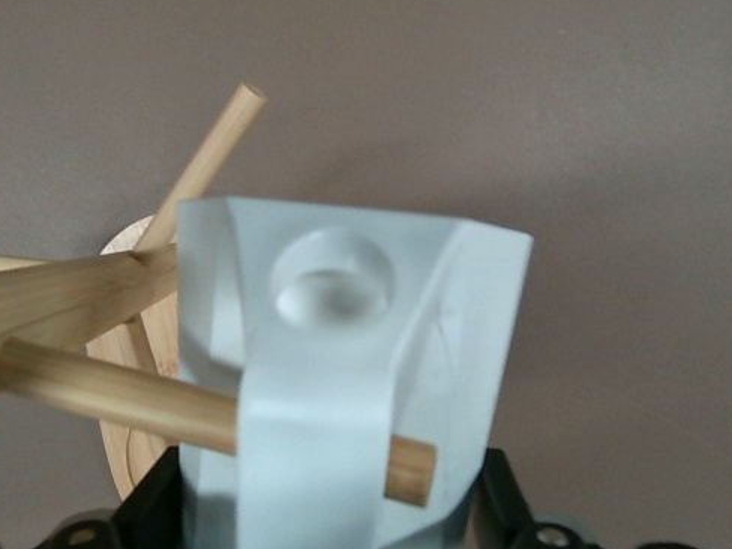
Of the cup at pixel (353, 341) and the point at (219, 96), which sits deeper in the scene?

The point at (219, 96) is farther.

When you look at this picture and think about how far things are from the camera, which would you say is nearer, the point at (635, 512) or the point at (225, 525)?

The closer one is the point at (225, 525).

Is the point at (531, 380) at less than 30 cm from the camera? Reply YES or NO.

NO

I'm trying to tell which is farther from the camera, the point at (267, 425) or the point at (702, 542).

I'd go with the point at (702, 542).

